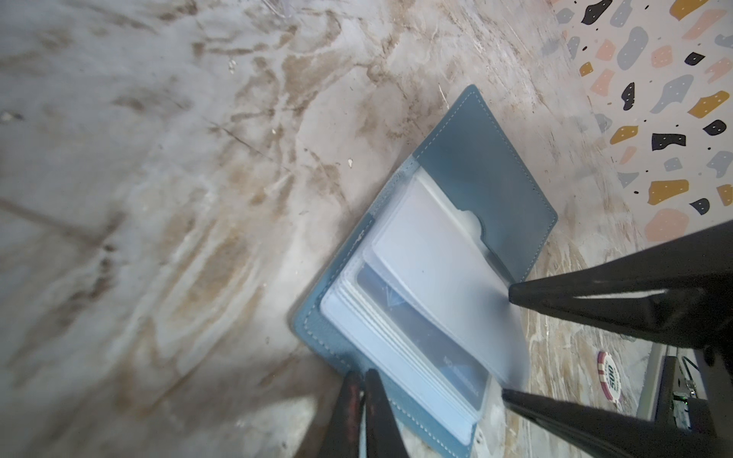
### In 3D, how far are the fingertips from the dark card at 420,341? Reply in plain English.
Close to 1.2 inches.

